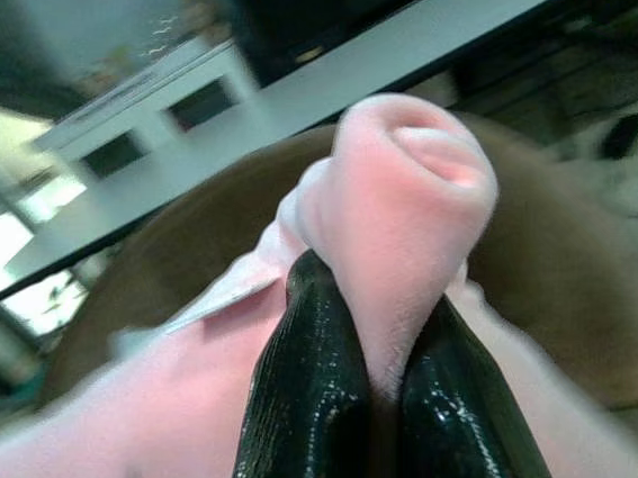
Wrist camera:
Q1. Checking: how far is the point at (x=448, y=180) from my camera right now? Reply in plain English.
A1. 6.5 centimeters or so.

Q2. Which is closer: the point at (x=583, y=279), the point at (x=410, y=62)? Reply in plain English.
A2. The point at (x=583, y=279) sits closer.

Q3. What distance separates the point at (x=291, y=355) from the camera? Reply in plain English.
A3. 6.1 centimeters, roughly.

